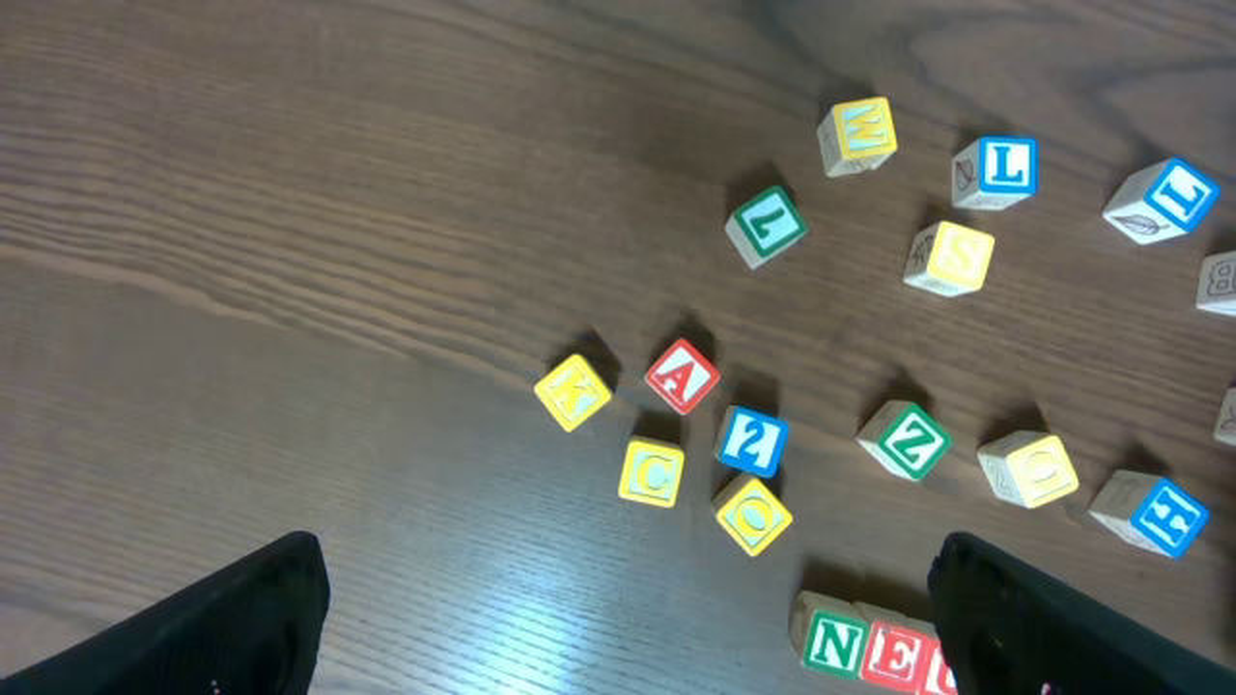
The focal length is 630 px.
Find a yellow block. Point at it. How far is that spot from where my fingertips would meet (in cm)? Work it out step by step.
Where the fingertips would meet: pixel (616, 570), depth ≈ 9.5 cm
Yellow block: pixel (653, 460), depth ≈ 32.4 cm
Forward = object depth − fingertip depth = 32.4 − 9.5 = 22.9 cm
Right of the fingertips ≈ 1.7 cm
Down from the fingertips ≈ 2.4 cm
Total distance = √(forward² + right² + down²) = √(22.9² + 1.7² + 2.4²) = 23.1 cm
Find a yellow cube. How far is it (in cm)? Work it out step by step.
Position in the image: (572, 392)
Edges: (550, 410), (596, 374)
Size in pixels = √((596 − 550)² + (410 − 374)²) = 58 px
Physical size ≈ 3.0 cm
Distance from the camera = focal length × physical size / size in pixels = 630 × 3.0 / 58 = 32.6 cm
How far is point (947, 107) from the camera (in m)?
0.361
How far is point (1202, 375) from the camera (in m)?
0.349
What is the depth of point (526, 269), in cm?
36.2
